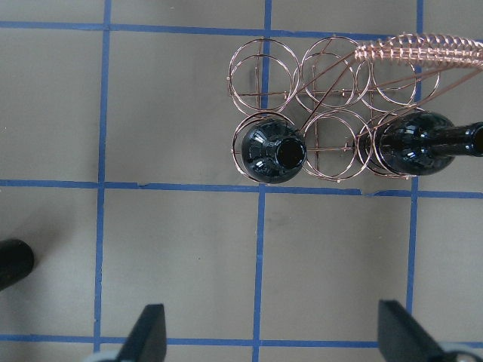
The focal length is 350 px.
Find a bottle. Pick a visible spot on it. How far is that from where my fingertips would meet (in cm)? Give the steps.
Where the fingertips would meet: at (269, 309), depth ≈ 16.0 cm
Bottle: at (274, 151), depth ≈ 28.3 cm
Ahead = object depth - fingertip depth = 28.3 - 16.0 = 12.3 cm
Right of the fingertips ≈ 1.2 cm
Down from the fingertips ≈ -8.2 cm
Straight-line distance = √(ahead² + right² + down²) = √(12.3² + 1.2² + (-8.2)²) = 14.8 cm
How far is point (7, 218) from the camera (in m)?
0.525
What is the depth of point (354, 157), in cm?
48.8
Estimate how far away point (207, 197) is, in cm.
53.3
